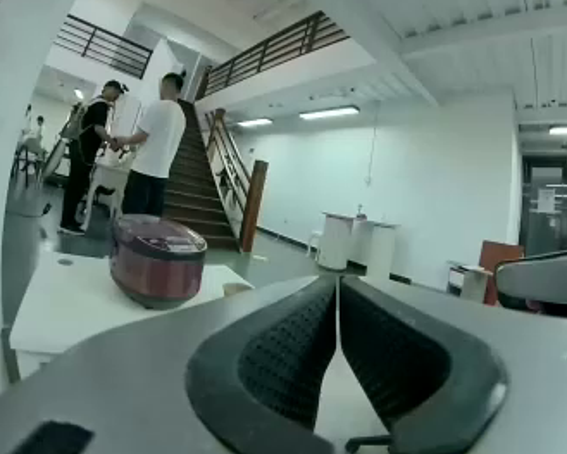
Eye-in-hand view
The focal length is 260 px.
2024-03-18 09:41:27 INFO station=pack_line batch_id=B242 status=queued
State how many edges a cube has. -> 12 edges
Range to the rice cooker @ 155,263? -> 2.3 feet.
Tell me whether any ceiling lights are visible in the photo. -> Yes, there are.
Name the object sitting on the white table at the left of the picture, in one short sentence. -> It is a dark red rice cooker.
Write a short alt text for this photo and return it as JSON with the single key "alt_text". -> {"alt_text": "View past a dark gripper into a bright white room, with a table, a staircase and people standing in the background."}
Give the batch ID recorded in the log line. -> B242
